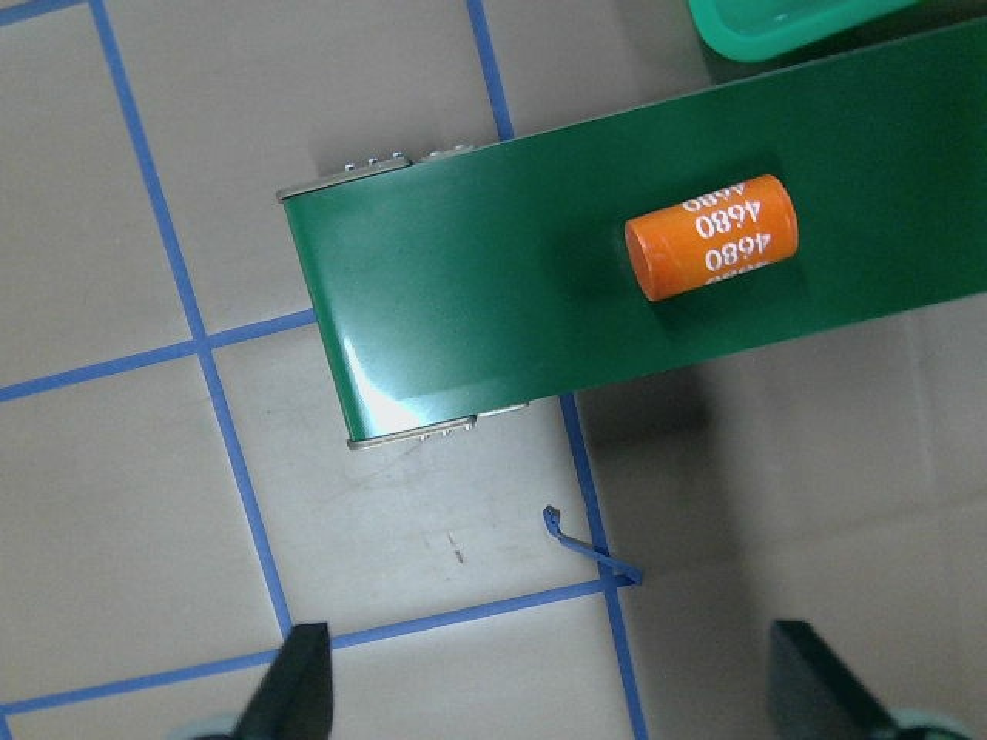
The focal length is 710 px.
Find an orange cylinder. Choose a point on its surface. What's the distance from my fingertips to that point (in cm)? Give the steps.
Where the fingertips would meet: at (552, 629), depth ~ 16.0 cm
Orange cylinder: at (734, 230), depth ~ 36.9 cm
Forward = object depth - fingertip depth = 36.9 - 16.0 = 20.9 cm
Right of the fingertips ~ 10.9 cm
Down from the fingertips ~ -13.0 cm
Total distance = sqrt(forward**2 + right**2 + down**2) = sqrt(20.9**2 + 10.9**2 + (-13.0)**2) = 26.9 cm
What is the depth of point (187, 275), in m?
0.491
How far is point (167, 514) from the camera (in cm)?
51.8
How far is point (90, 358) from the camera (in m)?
0.501
